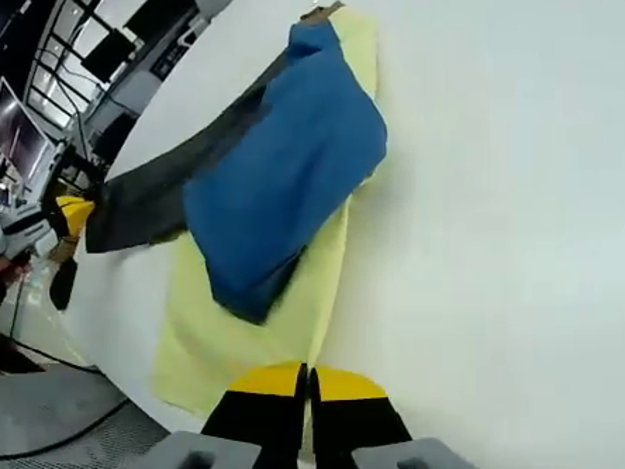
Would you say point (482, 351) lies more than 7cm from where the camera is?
yes
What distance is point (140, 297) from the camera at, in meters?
The camera is separated from point (140, 297) by 0.252m.
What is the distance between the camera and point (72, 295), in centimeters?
The depth of point (72, 295) is 37.7cm.
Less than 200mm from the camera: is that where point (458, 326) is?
yes
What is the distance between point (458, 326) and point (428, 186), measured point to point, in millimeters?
As the crow flies, point (458, 326) to point (428, 186) is 77mm.
